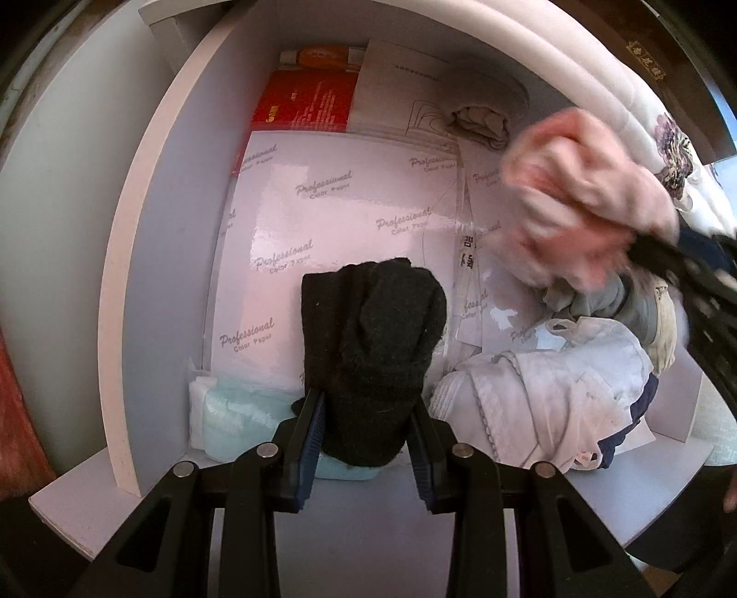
By my estimate, the rolled black sock at (x=373, y=350) is 98 mm from the camera.
The scene depth at the surface at (x=215, y=413) is 169 mm.
In this image, the depth of the surface at (x=343, y=372) is roughly 101 mm.
